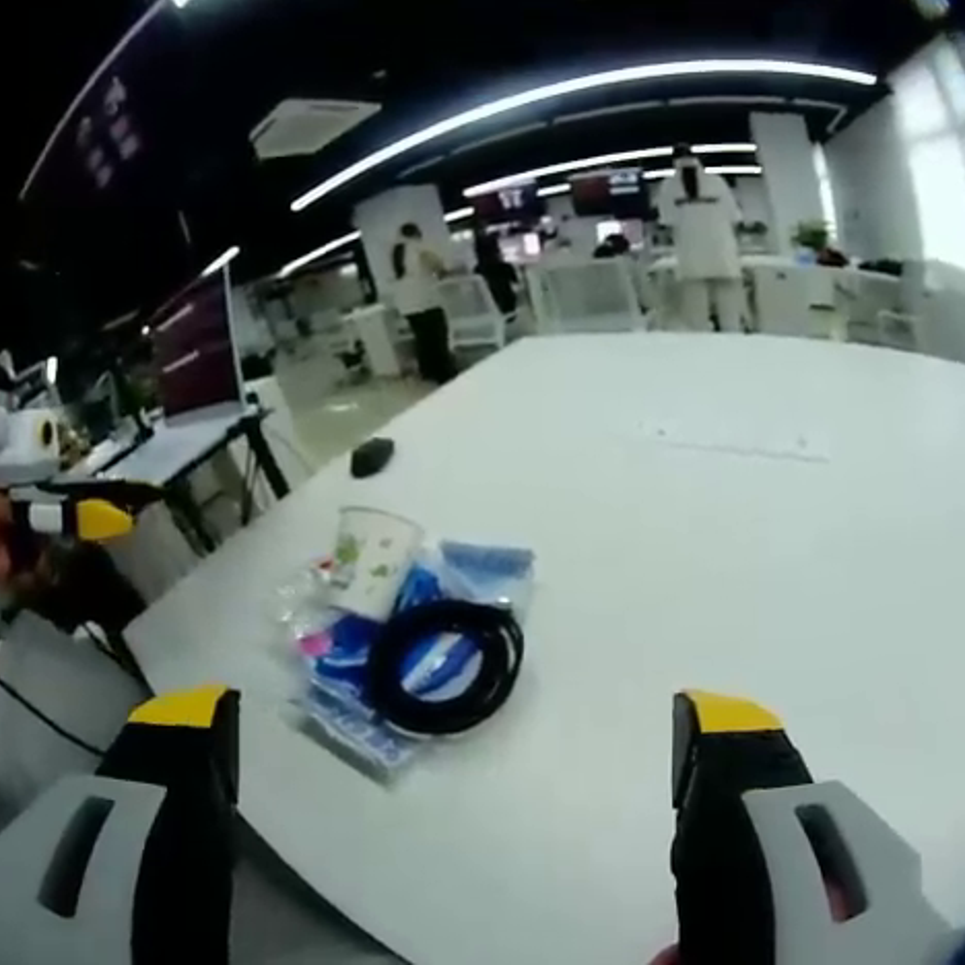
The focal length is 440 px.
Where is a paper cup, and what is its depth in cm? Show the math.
Pixel: (376, 547)
Edge pixels: (352, 611), (386, 511)
Size in the image = √((386 - 352)² + (611 - 511)²) = 106 px
Real size ≈ 8.4 cm
Depth = focal length × real size / size in the image = 440 × 8.4 / 106 = 34.9 cm
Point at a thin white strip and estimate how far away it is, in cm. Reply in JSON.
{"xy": [413, 141], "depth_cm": 329.6}
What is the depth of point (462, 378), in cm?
98.2
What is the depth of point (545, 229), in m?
3.18
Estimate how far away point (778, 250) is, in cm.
345.2
